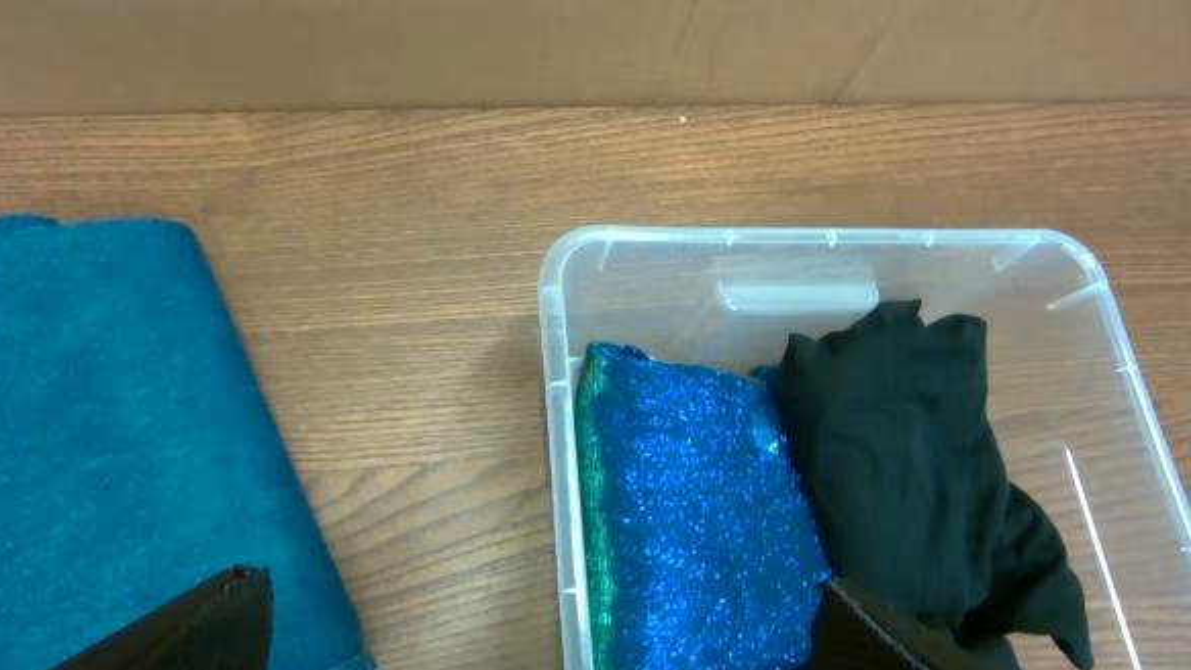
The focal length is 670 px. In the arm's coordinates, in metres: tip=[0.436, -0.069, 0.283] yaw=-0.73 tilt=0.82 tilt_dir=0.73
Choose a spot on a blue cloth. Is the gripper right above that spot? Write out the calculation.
Blue cloth: at (90, 479)
Going straight down, the gripper lands at: (472, 613)
Offset right in the image ≈ -0.184 m
Offset up in the image ≈ 0.058 m
Image right, in the arm's axes = (cos(yaw), sin(yaw)) = (cos(-0.73), sin(-0.73)) = (0.745, -0.667)
Image up, in the arm's axes = (-sin(yaw), cos(yaw)) = (0.667, 0.745)
Move = offset right * image right + offset up * image up = -0.184 * (0.745, -0.667) + 0.058 * (0.667, 0.745) = (-0.098, 0.166) m
Target = tip + move = (0.436, -0.069) + (-0.098, 0.166) = (0.338, 0.097) m
Distance to move = sqrt((-0.098)^2 + 0.166^2) = 0.193 m
Lined up (within 0.02 m)? 0.193 >= 0.02, so no
